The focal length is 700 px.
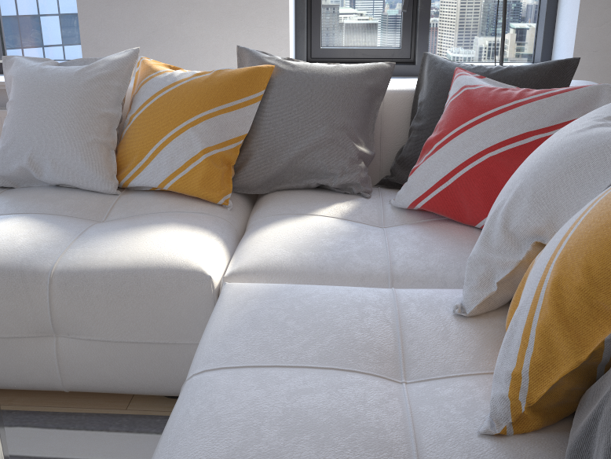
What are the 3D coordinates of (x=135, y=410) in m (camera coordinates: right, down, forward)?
(-0.45, 0.48, 1.85)

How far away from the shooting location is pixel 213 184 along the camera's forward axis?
214 centimetres

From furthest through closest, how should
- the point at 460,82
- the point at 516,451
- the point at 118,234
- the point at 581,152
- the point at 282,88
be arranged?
1. the point at 282,88
2. the point at 460,82
3. the point at 118,234
4. the point at 581,152
5. the point at 516,451

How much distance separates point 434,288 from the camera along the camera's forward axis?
166 centimetres

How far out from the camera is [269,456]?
1.01 metres

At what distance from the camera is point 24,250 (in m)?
1.79

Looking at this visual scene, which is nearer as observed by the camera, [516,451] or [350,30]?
[516,451]

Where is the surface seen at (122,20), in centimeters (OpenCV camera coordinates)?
(-86, -98, 327)

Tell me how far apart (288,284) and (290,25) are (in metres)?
2.04

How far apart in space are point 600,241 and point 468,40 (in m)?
2.85

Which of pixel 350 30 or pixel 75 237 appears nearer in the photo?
pixel 75 237

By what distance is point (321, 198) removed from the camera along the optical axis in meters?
2.16

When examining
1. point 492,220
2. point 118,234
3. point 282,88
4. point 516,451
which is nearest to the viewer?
point 516,451

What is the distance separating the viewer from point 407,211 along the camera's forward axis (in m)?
2.08

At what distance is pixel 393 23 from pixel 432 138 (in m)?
1.82

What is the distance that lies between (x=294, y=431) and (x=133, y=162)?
1389 millimetres

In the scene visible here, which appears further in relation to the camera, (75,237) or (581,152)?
(75,237)

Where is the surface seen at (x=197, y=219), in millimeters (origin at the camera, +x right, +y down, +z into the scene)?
(-310, -28, 1994)

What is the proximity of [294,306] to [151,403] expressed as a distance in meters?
0.66

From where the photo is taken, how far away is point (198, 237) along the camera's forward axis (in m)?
1.86

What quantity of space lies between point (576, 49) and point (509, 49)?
509mm

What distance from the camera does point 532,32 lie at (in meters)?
3.62

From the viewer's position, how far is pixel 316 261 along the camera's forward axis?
172cm
